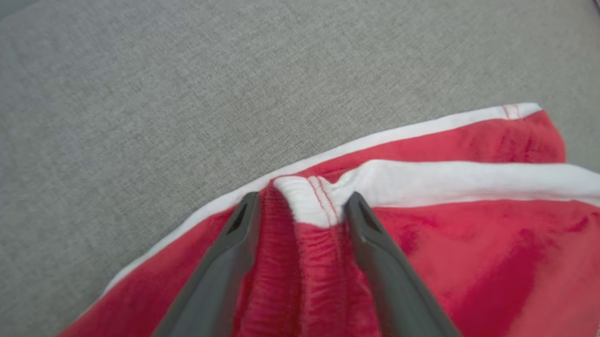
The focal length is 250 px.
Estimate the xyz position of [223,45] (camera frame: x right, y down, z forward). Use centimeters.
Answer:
(-4.0, -6.5, 13.4)

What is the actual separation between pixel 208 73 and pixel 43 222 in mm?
96

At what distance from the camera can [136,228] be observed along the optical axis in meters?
0.105

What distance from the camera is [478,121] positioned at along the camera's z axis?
5.60 inches

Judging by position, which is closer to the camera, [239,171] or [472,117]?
[239,171]

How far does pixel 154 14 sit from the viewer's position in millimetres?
132

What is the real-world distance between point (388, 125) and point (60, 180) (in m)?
0.162

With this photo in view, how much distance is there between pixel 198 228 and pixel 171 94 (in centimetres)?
6.6

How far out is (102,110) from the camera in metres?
0.114

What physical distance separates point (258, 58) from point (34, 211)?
0.122 meters

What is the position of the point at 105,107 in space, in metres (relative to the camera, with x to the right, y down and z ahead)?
(-0.088, -0.028, 0.115)

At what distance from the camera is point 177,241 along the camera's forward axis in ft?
0.345

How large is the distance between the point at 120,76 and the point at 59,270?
0.088m

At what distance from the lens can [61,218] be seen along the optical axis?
0.100 meters

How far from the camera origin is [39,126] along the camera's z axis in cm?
10.7

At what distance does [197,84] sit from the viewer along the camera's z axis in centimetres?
12.6

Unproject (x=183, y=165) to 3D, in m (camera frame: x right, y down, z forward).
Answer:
(-0.053, -0.001, 0.115)

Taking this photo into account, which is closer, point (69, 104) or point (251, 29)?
point (69, 104)

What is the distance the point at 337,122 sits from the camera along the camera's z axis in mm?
138

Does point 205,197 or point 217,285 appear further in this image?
point 205,197

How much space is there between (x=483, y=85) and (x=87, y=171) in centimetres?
23.2

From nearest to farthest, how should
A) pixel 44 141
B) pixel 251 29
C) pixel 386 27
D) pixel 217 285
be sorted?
pixel 217 285 < pixel 44 141 < pixel 251 29 < pixel 386 27

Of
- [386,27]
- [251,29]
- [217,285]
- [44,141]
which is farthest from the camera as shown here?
[386,27]
